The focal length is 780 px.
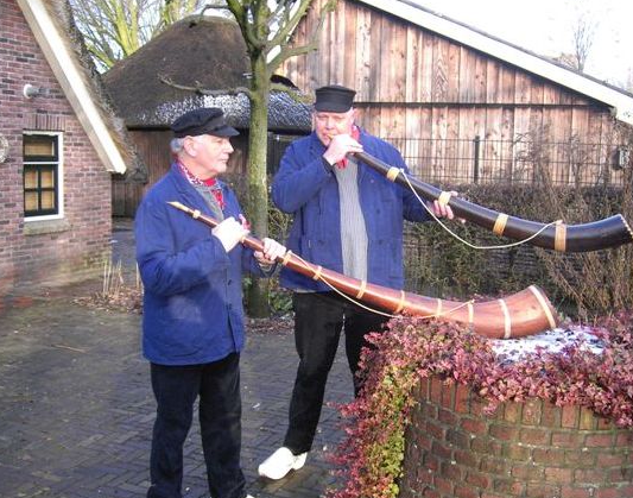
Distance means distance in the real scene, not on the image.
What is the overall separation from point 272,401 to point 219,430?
2183 millimetres

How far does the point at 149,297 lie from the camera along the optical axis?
3.48 metres

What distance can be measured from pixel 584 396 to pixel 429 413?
598 millimetres

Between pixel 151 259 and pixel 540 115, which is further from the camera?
pixel 540 115

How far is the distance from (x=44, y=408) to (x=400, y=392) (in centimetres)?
354

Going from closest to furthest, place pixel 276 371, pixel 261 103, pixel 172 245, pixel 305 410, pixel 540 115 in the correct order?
pixel 172 245 < pixel 305 410 < pixel 276 371 < pixel 261 103 < pixel 540 115

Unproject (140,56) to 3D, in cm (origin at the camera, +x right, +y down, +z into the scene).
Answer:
(-525, -574, 2327)

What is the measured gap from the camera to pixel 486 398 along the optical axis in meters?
2.77

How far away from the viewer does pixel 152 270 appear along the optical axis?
10.7 ft

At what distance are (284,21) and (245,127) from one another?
388 inches

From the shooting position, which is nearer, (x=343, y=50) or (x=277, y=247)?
(x=277, y=247)

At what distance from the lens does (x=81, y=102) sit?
38.2 ft

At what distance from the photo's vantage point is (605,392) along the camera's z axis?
2678mm

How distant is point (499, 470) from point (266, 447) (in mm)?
2377

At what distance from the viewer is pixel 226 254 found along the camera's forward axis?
334 centimetres

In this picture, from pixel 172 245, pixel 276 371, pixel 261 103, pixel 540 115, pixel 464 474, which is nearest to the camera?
pixel 464 474

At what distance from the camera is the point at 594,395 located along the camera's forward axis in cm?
266

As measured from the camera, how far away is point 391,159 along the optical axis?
4146 mm

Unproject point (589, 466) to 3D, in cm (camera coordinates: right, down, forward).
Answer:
(96, 77, 273)

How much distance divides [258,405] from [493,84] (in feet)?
29.2

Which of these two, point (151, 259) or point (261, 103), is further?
point (261, 103)

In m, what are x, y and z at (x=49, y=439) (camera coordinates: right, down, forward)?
(-1.73, 1.23, 5.00)

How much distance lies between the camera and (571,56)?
124 ft
